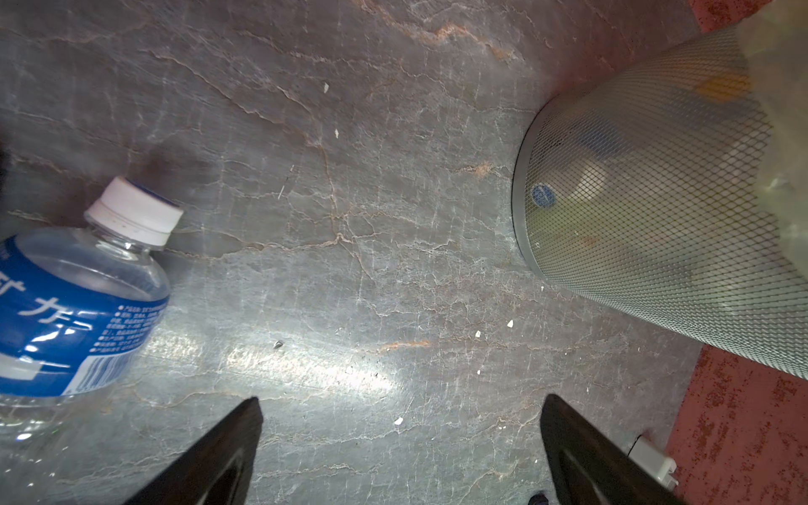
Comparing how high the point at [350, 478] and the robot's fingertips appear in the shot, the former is lower.
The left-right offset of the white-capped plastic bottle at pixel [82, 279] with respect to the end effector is 13.4 centimeters to the left.
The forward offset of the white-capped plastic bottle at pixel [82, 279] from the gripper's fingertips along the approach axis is 3.8 centimeters.
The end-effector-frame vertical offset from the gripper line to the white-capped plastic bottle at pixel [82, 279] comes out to 2.4 centimeters up.
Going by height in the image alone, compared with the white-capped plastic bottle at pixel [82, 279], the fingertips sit lower.
